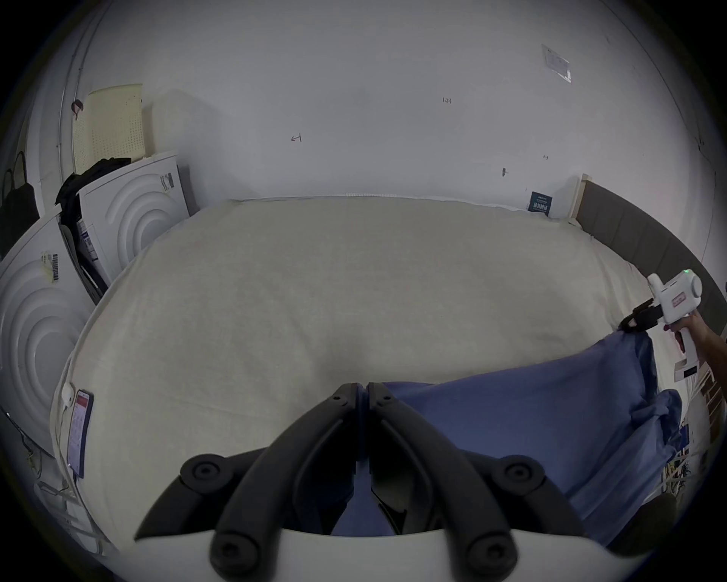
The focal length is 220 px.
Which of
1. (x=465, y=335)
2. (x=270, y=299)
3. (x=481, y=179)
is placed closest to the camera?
(x=465, y=335)

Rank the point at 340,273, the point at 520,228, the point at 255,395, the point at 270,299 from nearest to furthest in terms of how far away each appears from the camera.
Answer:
the point at 255,395, the point at 270,299, the point at 340,273, the point at 520,228

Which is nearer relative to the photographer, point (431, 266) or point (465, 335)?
point (465, 335)

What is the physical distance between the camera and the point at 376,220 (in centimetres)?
58.0

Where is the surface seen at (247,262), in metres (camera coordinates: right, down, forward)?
(-0.241, -0.061, 0.400)

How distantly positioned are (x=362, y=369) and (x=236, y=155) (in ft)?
3.576

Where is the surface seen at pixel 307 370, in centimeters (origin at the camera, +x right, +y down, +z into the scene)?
(-6.5, 8.9, 22.9)

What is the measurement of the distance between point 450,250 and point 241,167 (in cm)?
99.0

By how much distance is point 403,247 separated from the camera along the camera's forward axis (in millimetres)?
455

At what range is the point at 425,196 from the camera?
3.001ft

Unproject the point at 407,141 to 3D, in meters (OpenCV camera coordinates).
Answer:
(0.189, -0.648, 0.766)

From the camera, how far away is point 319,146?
782 millimetres

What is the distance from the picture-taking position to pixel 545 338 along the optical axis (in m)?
0.257

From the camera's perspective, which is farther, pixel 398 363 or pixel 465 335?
pixel 465 335

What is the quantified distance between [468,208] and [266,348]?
0.864 metres

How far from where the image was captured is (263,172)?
0.838 meters

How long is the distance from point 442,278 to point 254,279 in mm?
340

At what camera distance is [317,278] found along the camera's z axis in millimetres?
362

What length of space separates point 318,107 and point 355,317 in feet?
2.979

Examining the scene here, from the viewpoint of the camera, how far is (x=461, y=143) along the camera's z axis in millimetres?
755

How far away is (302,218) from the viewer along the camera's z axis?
0.592m

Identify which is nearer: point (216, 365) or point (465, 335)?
point (216, 365)
